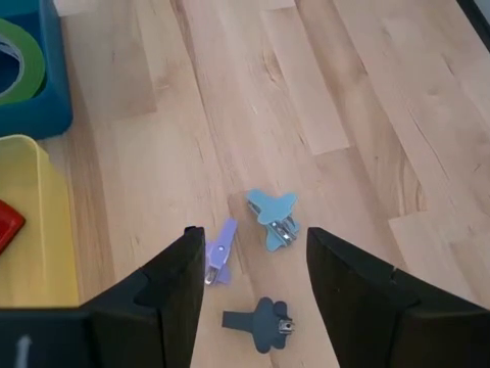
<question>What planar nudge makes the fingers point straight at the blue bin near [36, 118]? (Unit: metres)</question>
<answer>0.177 m left and 0.015 m up, then it's aligned.</answer>
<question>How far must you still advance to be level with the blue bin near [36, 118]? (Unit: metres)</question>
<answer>0.190 m ahead.</answer>
